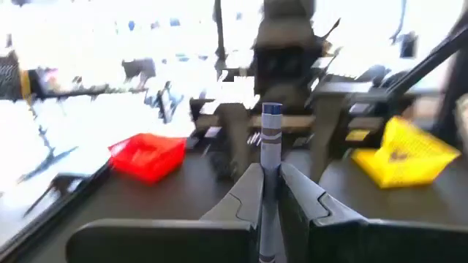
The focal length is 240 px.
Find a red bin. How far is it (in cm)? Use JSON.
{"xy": [145, 148], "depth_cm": 58.4}
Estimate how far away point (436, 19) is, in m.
1.790
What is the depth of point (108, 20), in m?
2.799
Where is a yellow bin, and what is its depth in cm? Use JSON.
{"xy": [414, 170], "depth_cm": 37.9}
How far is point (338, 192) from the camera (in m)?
0.393
